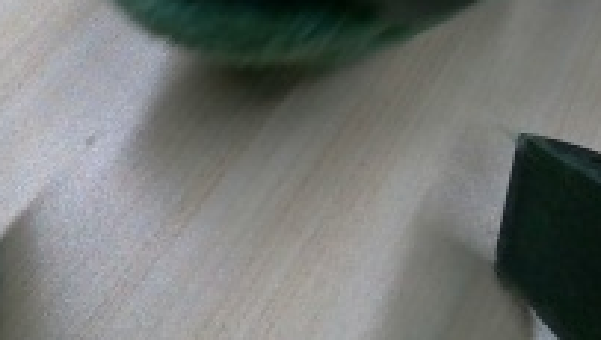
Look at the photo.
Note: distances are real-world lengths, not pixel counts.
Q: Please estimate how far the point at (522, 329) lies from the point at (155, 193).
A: 6.2 centimetres
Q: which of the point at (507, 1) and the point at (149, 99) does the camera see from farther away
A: the point at (507, 1)
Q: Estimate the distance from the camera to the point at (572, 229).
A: 8.2 centimetres
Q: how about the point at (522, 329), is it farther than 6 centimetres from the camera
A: yes
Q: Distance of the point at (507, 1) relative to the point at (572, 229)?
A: 6.8 centimetres
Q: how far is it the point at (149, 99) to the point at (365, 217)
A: 4.3 centimetres
